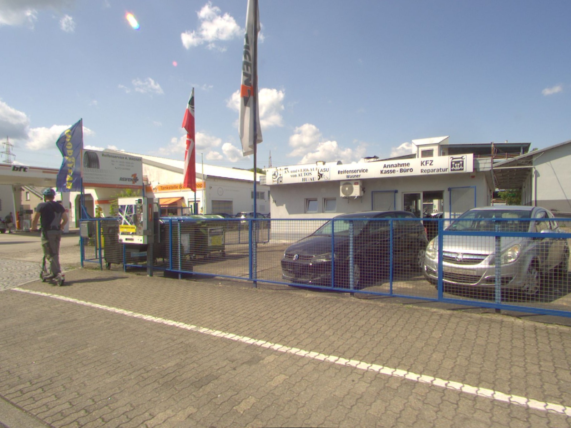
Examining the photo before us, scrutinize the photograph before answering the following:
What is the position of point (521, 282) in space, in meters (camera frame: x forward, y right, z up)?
(5.05, 3.47, -0.97)

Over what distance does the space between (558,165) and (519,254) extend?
28203 mm

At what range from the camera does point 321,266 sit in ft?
20.7

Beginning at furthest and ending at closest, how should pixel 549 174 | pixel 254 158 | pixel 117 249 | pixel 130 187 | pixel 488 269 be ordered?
pixel 549 174 → pixel 130 187 → pixel 117 249 → pixel 254 158 → pixel 488 269

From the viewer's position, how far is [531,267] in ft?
17.2

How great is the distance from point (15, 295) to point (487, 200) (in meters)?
16.7

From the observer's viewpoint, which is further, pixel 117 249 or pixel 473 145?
pixel 473 145

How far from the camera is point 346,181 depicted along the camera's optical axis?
51.2ft

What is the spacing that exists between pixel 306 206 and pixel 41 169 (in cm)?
2218

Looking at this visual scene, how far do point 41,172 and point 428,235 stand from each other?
3039cm

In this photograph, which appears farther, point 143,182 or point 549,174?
point 549,174

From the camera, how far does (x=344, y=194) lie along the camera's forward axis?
1513 centimetres

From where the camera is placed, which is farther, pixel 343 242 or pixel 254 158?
pixel 254 158

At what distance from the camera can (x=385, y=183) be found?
14654 millimetres

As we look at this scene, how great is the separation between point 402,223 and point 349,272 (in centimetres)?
157

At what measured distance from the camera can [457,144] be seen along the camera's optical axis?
231 ft

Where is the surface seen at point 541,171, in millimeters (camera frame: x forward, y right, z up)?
(27379, 20373, 3284)

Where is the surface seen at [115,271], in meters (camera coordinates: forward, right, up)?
(9.09, -4.37, -1.42)

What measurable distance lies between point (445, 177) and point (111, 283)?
11.8 metres

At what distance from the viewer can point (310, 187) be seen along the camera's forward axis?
16.6 metres

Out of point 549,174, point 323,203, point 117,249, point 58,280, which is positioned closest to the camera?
point 58,280

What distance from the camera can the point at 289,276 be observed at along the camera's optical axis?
6.78 m

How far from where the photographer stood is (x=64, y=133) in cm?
1760
